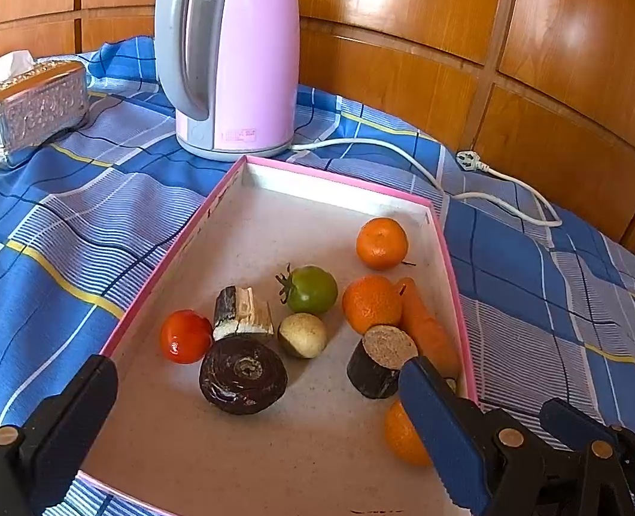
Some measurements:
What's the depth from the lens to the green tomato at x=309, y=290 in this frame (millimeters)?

218

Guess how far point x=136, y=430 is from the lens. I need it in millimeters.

148

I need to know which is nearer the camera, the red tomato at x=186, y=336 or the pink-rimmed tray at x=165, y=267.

red tomato

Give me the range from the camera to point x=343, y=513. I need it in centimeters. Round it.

14

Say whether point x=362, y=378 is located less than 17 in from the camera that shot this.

Yes

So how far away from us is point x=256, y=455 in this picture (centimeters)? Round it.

16

